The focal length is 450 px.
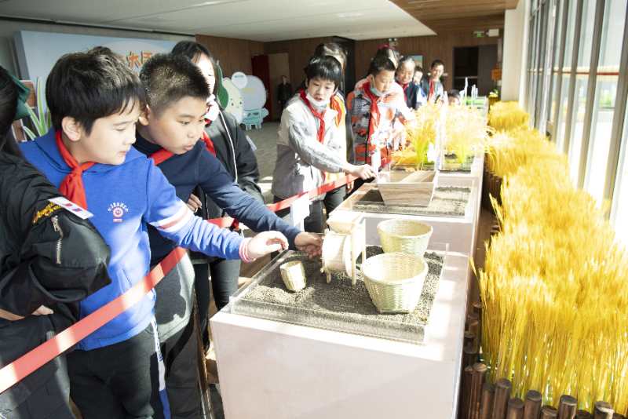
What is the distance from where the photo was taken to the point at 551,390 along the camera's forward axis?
3.53ft

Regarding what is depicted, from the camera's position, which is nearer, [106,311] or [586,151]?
[106,311]

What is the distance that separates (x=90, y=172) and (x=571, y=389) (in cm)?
124

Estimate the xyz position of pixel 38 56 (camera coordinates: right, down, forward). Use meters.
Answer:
(-5.03, -2.78, 8.15)

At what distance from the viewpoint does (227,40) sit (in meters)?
14.6

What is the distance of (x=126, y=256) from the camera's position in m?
1.09

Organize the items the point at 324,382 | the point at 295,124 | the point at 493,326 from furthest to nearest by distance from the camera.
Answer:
the point at 295,124, the point at 493,326, the point at 324,382

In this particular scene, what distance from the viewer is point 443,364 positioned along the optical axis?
0.85 metres

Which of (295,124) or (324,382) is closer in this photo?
(324,382)

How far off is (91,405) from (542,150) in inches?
105

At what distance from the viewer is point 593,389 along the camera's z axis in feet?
3.39

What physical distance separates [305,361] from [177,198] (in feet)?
1.84

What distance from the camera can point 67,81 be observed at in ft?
3.22

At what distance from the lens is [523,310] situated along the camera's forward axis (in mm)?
1067

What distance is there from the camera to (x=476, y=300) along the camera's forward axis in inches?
61.4

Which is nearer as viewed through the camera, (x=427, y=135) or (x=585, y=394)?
(x=585, y=394)

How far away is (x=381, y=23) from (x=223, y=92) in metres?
11.5

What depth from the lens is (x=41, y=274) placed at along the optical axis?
0.87 metres

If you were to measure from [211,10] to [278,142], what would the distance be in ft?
24.2

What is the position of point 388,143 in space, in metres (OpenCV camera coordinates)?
(0.54, -0.47, 3.22)

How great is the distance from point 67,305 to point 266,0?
7.90 meters

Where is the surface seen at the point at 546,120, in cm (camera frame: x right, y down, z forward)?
(246, -94, 472)

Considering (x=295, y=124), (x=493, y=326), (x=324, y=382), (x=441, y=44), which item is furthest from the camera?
(x=441, y=44)
